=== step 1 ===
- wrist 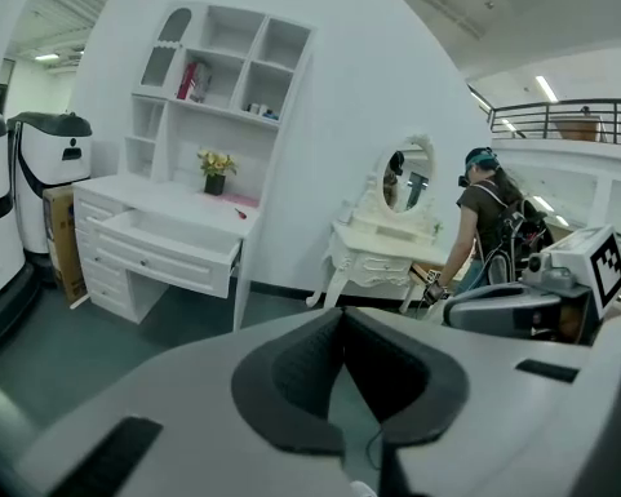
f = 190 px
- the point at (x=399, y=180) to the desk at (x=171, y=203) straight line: 154 cm
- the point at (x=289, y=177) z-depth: 132 cm
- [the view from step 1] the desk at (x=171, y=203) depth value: 88 cm
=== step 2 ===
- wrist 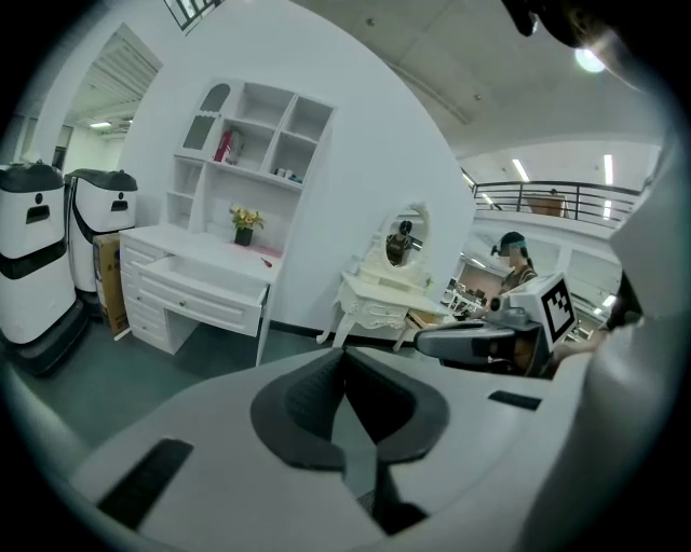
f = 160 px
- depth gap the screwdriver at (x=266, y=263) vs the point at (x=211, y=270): 27 cm
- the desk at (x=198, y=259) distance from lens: 64 cm
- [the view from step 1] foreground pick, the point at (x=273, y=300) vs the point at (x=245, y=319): the point at (x=245, y=319)
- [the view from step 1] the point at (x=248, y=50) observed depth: 90 cm
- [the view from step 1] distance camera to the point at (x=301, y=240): 153 cm
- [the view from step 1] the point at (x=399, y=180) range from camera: 139 cm
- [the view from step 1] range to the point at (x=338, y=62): 98 cm
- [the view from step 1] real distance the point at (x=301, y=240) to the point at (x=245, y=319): 72 cm
